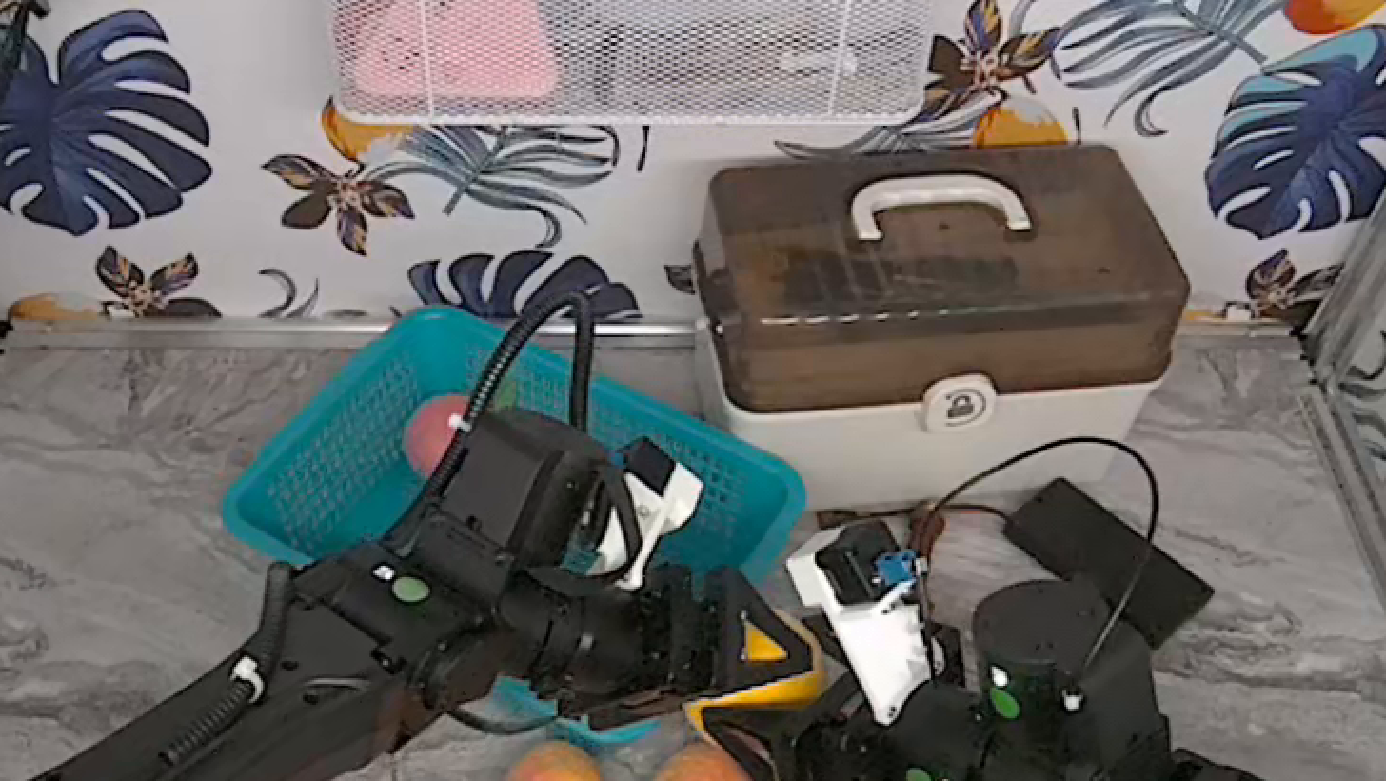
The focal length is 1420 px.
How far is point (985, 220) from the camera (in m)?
1.02
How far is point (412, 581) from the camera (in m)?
0.62
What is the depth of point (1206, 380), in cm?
121.3
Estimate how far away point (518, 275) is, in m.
1.24
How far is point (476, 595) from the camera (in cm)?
64.6
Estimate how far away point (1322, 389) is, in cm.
124.4
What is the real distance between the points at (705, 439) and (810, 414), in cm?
8.3
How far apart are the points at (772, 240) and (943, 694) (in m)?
0.43
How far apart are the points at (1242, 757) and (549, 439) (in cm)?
61.5
